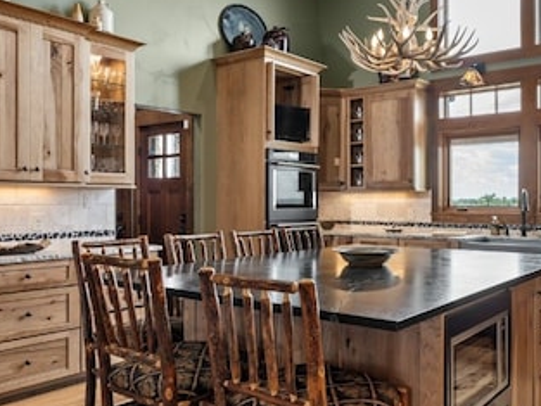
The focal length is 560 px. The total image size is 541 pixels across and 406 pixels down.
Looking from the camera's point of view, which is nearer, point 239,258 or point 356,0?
point 239,258

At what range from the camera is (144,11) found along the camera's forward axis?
4.77m

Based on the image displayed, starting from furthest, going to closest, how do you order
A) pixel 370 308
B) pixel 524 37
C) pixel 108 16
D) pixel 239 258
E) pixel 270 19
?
pixel 270 19 → pixel 524 37 → pixel 108 16 → pixel 239 258 → pixel 370 308

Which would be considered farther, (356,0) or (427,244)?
(356,0)

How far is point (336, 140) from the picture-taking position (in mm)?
6016

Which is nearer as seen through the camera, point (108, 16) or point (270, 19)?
point (108, 16)

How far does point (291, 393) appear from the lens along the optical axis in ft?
5.19

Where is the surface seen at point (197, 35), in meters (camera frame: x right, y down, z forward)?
(-0.64, -1.52, 5.19)

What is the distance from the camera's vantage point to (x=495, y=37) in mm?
5283

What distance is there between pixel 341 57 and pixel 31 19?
11.7 ft

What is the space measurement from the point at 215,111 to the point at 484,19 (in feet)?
9.25

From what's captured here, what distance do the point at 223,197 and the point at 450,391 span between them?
366cm

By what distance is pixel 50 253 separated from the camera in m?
3.90

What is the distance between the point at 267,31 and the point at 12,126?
2.84m

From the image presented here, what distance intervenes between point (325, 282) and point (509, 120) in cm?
372

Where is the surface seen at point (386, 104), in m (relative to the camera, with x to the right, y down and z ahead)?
(1.21, -1.02, 5.68)

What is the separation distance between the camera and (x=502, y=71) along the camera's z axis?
514 cm

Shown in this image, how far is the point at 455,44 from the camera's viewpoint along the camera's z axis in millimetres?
3060

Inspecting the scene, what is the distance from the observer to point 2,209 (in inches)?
158

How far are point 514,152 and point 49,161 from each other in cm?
402

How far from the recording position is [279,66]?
518 cm

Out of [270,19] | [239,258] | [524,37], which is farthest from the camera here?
[270,19]

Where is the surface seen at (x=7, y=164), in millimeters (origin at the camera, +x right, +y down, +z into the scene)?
(-1598, -233, 3633)
